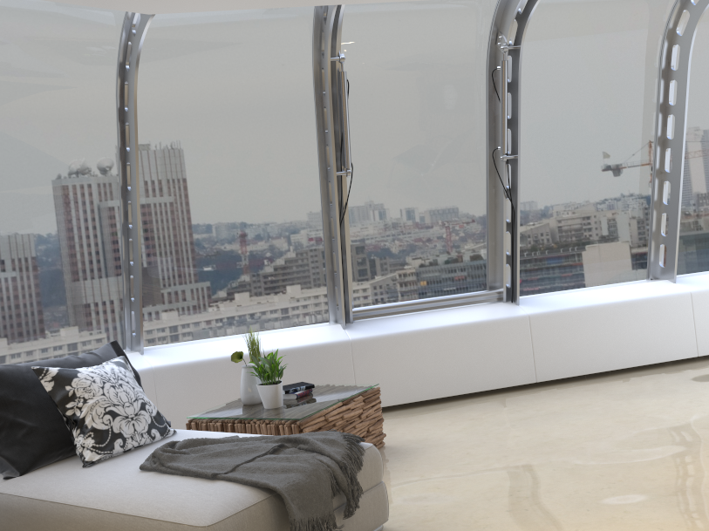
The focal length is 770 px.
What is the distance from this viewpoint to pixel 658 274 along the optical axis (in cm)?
723

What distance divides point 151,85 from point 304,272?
1.94 metres

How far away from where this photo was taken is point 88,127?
566 centimetres

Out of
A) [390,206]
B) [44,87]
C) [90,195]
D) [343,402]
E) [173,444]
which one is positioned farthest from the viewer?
[390,206]

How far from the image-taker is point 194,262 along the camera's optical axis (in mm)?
6274

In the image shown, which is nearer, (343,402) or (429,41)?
(343,402)

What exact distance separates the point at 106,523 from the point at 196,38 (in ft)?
12.2

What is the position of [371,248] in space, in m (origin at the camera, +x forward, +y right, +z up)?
(6.59, 0.15, 0.14)

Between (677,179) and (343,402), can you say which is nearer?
(343,402)

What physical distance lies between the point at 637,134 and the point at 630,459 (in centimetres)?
351

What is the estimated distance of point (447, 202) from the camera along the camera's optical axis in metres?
6.63

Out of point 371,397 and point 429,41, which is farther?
point 429,41

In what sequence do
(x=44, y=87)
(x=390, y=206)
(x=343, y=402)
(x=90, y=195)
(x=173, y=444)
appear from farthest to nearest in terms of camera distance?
1. (x=390, y=206)
2. (x=90, y=195)
3. (x=44, y=87)
4. (x=343, y=402)
5. (x=173, y=444)

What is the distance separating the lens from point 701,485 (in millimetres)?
3835

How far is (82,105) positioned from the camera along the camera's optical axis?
18.3 ft

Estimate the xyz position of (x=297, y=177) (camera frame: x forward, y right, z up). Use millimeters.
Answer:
(6270, -461, 716)

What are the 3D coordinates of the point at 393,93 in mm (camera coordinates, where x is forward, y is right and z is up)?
(6256, 319, 1396)

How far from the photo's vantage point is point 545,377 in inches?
257

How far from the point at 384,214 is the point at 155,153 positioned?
1.93 meters

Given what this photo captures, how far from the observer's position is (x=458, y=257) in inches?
268

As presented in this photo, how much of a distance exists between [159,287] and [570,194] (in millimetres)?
3651

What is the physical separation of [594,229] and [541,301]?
0.88 m

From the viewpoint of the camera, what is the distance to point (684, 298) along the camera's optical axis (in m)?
6.81
